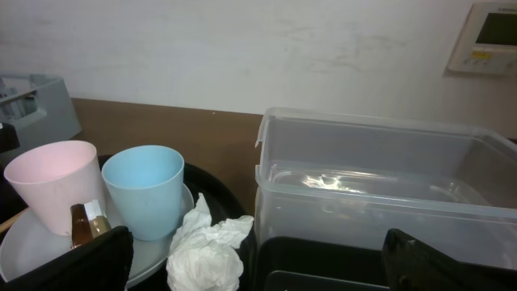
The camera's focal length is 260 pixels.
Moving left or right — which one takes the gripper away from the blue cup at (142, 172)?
Right
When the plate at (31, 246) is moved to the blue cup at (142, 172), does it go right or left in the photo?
Right
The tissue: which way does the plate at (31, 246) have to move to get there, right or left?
Right
